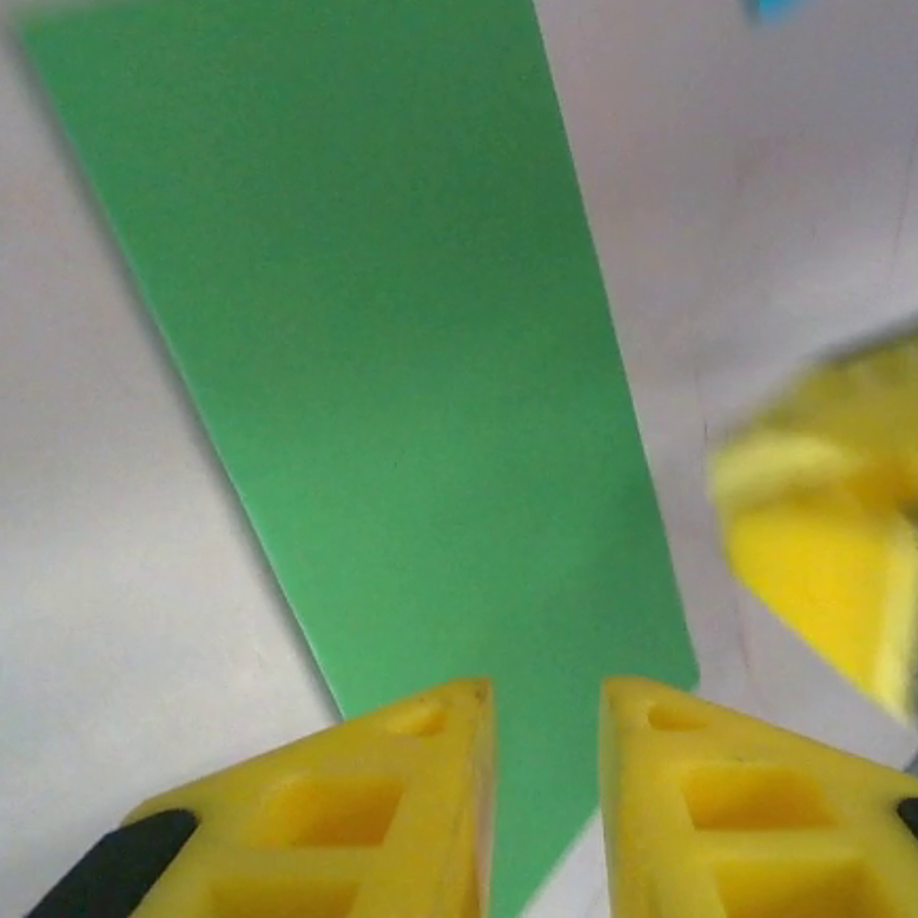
**Question:** Is the green sheet seen at (323, 148) located at the right of the gripper, in this picture? Write 1 for yes and 0 for no.
**Answer:** 0

**Question:** Report the distance the green sheet seen at (323, 148) lies ahead of the fingertips along the gripper's heading. [inches]
**Answer:** ~3.0 in

